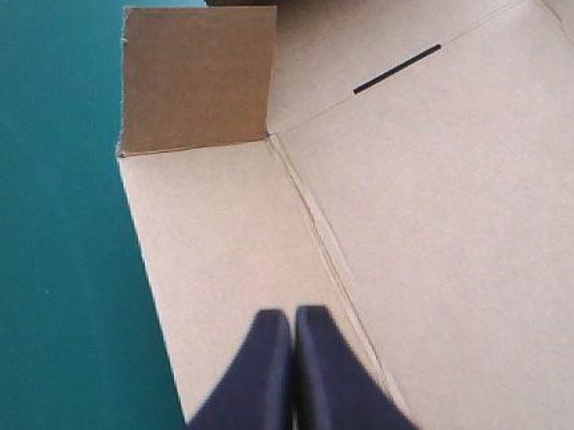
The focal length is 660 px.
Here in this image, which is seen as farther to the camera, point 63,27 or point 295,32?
point 63,27

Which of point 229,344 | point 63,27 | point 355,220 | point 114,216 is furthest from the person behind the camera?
point 63,27

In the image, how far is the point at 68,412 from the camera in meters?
0.400

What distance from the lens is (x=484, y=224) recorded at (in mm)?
351

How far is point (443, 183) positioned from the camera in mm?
369

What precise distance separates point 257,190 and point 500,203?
139 mm

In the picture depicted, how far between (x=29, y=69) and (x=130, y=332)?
26.8cm

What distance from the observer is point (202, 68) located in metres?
0.369

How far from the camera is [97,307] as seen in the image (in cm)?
42.3

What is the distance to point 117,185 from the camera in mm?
459

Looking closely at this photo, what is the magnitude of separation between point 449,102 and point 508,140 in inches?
1.70

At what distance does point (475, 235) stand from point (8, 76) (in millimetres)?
413

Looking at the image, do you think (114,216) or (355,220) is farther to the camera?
(114,216)

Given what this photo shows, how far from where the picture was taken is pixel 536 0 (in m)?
0.395

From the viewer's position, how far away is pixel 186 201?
37.1 centimetres

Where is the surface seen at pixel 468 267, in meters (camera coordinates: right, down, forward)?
(0.094, 0.027, 0.345)

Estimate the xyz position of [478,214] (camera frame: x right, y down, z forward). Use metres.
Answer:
(0.103, -0.001, 0.354)

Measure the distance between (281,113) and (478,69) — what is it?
12.7cm

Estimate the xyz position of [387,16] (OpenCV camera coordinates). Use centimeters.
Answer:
(6.7, -13.3, 43.3)

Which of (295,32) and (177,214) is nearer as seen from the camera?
(177,214)

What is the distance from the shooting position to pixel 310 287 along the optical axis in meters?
0.363

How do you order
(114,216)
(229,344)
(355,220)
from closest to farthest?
(229,344) < (355,220) < (114,216)

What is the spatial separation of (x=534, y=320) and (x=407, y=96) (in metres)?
0.153
